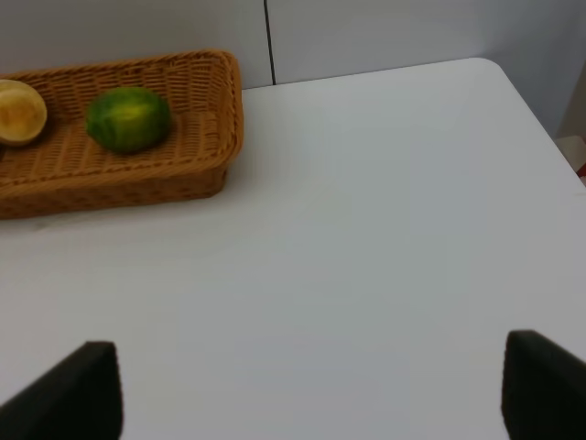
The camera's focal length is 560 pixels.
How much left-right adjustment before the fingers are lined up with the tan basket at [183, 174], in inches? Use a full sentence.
The left/right gap between the gripper fingers and the tan basket at [183, 174] measures 3.5 inches to the left.
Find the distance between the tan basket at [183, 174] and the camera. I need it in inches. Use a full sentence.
The distance from the camera to the tan basket at [183, 174] comes out to 19.0 inches.
